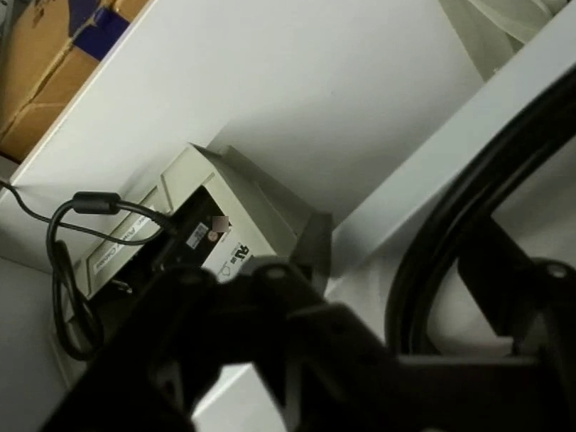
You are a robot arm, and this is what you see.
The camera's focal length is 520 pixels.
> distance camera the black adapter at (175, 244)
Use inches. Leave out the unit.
16
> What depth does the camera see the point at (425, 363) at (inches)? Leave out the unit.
4
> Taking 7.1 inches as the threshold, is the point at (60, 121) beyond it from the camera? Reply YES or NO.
YES
